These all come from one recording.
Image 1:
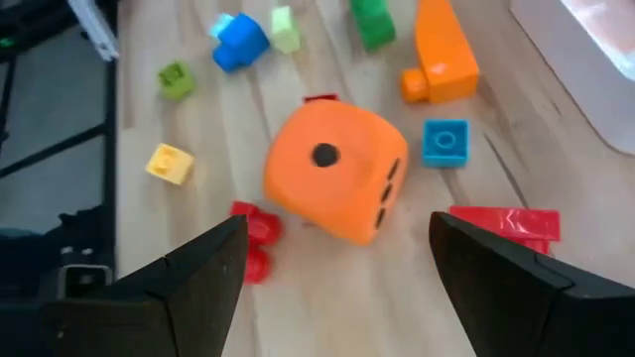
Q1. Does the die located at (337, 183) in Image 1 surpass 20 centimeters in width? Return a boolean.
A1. false

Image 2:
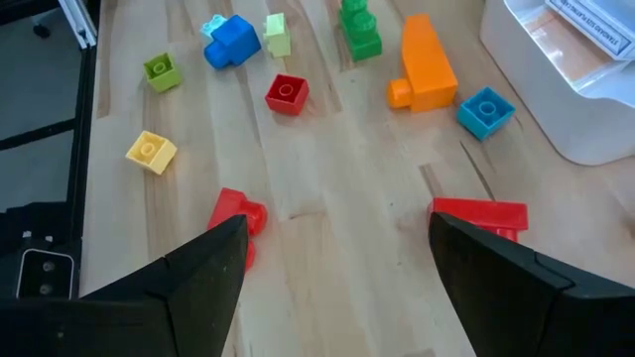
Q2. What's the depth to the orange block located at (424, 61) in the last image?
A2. 29.2 centimeters

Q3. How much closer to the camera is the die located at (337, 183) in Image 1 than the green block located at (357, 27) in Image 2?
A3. 11.9 centimeters

